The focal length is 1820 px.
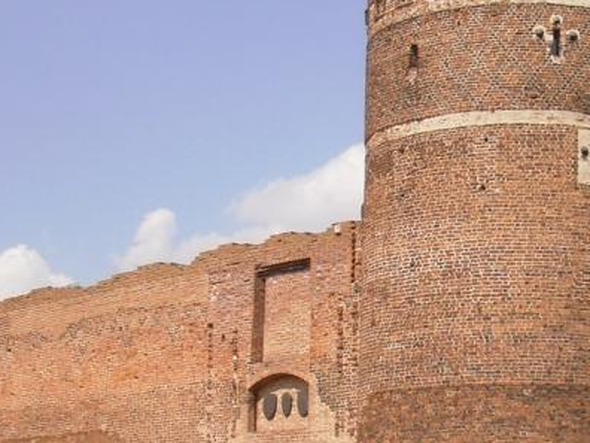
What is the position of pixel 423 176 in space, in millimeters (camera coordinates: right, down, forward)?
(1918, -669, 27150)

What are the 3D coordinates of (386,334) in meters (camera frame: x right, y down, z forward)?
(1.37, 1.69, 27.23)

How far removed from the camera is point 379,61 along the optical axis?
28.5 metres

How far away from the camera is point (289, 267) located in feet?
100

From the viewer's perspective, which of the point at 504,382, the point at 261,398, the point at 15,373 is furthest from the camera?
the point at 15,373

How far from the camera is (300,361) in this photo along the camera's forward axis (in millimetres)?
29964

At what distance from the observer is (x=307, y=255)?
3016 cm

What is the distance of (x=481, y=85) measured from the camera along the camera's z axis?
27026mm

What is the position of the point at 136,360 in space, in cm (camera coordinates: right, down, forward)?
(-290, 255, 3390)

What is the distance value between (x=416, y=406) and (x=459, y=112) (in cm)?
441

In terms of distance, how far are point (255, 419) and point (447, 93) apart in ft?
22.9

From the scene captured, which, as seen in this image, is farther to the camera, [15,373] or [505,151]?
[15,373]

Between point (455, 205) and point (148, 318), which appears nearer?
point (455, 205)

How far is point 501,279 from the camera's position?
26.1 meters

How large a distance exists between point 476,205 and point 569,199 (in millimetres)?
1377

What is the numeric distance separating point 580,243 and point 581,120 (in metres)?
1.90

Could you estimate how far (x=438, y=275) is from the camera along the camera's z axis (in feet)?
87.4

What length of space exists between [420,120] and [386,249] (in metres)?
2.02

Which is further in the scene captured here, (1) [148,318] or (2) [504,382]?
(1) [148,318]

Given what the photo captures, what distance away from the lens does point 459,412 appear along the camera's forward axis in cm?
2609

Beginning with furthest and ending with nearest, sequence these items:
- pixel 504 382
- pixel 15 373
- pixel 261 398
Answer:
1. pixel 15 373
2. pixel 261 398
3. pixel 504 382

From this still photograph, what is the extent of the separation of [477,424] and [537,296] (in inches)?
79.9

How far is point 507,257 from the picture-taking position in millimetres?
26212
